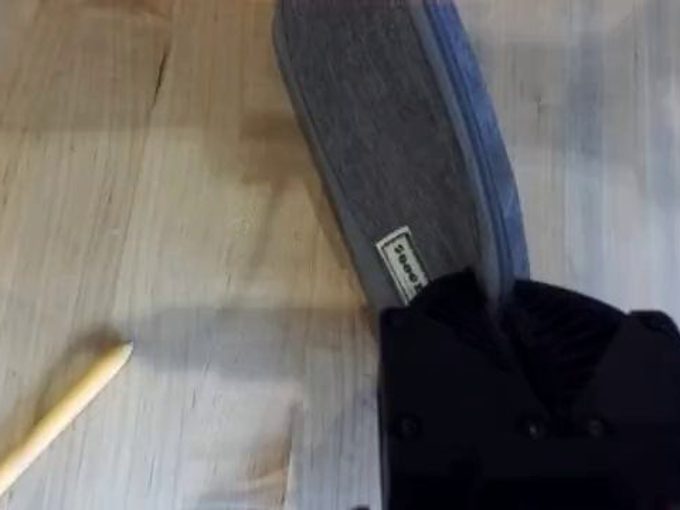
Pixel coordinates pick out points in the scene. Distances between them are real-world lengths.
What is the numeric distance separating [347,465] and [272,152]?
0.164 m

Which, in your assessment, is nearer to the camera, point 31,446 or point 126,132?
point 31,446

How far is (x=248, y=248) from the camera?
10.49 inches

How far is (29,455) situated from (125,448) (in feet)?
0.127

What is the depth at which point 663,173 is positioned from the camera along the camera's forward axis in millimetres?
301

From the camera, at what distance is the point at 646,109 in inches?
12.22

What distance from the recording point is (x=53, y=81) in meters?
0.278

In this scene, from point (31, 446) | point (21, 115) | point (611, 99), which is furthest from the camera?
point (611, 99)

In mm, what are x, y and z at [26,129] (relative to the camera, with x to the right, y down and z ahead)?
(-158, -63, 271)

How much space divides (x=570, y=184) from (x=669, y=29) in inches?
5.42

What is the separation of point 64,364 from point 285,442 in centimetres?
10.9

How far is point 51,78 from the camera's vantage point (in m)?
0.278

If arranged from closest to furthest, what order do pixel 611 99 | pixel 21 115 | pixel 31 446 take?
1. pixel 31 446
2. pixel 21 115
3. pixel 611 99

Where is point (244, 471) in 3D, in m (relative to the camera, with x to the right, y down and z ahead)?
(-0.044, 0.101, 0.242)

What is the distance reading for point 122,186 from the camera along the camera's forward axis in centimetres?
26.8

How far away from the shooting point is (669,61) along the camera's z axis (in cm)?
32.0

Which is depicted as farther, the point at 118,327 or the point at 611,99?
the point at 611,99

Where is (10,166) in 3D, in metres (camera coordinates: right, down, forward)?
(-0.163, -0.044, 0.265)

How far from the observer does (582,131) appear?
302 mm

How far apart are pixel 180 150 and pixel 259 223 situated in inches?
2.23

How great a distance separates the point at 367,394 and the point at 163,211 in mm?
138

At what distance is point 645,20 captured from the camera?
0.326 meters

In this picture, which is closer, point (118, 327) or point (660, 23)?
point (118, 327)
